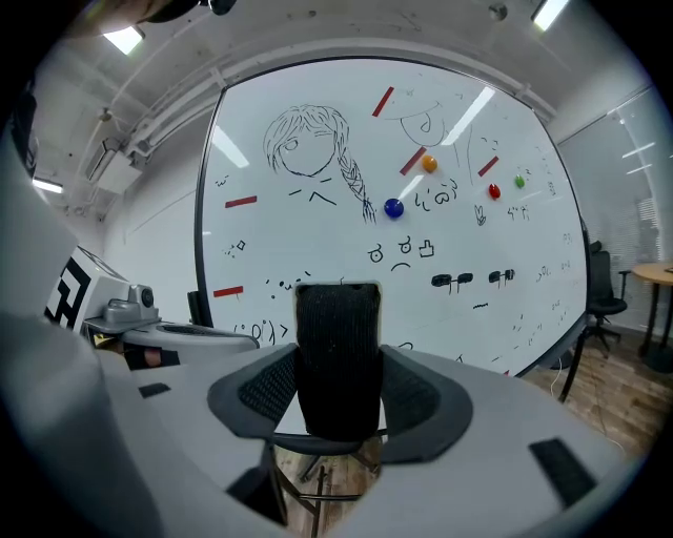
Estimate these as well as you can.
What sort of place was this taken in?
It looks like an office or workshop room with white walls and a wood-look floor.
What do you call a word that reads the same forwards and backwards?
A palindrome
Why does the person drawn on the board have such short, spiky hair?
It's actually long hair with a braid.
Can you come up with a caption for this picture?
A robot gripper meets a doodle-covered whiteboard
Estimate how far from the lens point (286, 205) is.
230 millimeters
